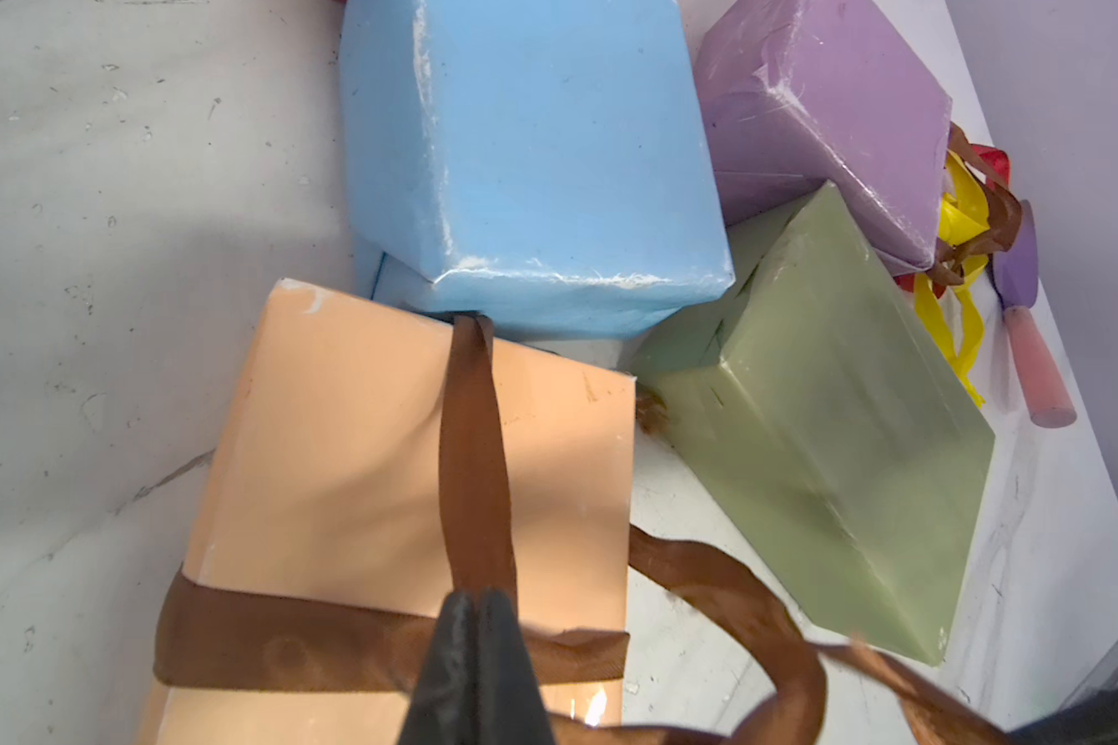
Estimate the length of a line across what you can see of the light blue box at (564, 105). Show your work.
Actual size ≈ 14.1 cm
Endpoints: (343, 120), (696, 97)
Size in the image = √((696 − 343)² + (120 − 97)²) = 354 px
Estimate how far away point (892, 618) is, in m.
0.25
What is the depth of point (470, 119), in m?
0.18
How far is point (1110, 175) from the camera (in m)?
0.54
